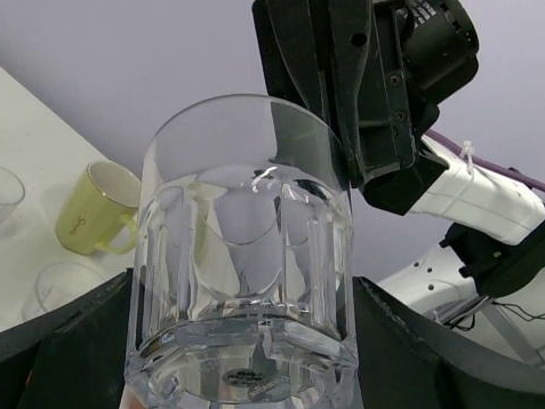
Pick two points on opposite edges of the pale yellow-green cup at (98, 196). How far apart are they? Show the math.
Real size ~ 11.6 cm
Edges: (94, 250), (101, 161)
Size in pixels = sqrt((101 - 94)**2 + (250 - 161)**2) = 89 px
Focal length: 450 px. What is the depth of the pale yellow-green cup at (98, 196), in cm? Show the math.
Distance = focal length * real size / size in pixels = 450 * 11.6 / 89 = 58.7 cm
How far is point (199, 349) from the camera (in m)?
0.112
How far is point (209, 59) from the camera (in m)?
0.745
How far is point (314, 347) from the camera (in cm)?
11.3
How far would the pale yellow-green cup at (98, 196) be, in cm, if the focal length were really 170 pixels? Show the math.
Distance = focal length * real size / size in pixels = 170 * 11.6 / 89 = 22.2 cm
